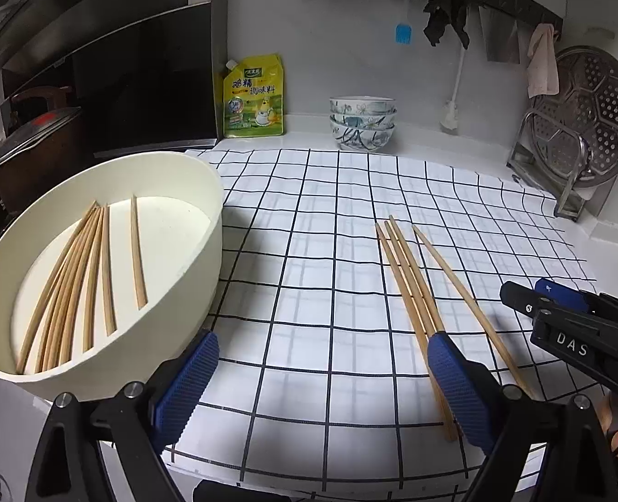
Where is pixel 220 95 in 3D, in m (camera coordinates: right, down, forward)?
(-0.181, -0.312, 0.482)

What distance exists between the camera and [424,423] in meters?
0.151

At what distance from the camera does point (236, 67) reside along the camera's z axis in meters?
0.468

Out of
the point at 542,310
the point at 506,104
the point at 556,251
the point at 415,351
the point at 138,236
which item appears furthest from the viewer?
the point at 506,104

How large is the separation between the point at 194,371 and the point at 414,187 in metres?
0.387

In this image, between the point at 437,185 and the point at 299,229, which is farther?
the point at 437,185

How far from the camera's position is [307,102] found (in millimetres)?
523

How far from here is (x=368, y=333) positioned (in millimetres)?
210

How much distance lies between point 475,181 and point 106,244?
52.1 cm

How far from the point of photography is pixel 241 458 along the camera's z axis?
0.129m

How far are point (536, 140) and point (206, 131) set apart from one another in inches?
27.56

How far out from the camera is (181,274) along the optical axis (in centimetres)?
14.2

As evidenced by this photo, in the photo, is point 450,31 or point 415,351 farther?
point 450,31

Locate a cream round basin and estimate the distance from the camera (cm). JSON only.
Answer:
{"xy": [173, 297], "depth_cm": 14.0}

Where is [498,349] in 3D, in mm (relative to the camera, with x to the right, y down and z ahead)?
(163, 85, 191)

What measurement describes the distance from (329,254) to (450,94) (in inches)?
18.63

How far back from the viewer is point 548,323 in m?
0.103

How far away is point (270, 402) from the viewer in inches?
6.46

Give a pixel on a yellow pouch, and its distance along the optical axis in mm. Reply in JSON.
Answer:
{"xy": [253, 96], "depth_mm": 499}
